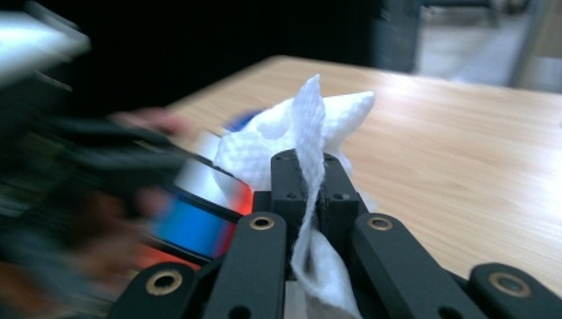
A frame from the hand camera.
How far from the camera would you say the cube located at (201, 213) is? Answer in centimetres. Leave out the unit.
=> 13.2
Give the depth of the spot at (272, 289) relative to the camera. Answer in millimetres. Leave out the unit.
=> 50
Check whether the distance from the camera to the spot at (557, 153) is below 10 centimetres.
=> no
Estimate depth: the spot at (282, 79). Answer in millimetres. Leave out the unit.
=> 587
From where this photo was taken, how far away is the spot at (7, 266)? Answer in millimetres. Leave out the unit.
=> 111
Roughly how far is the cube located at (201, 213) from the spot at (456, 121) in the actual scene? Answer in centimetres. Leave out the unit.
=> 36.5
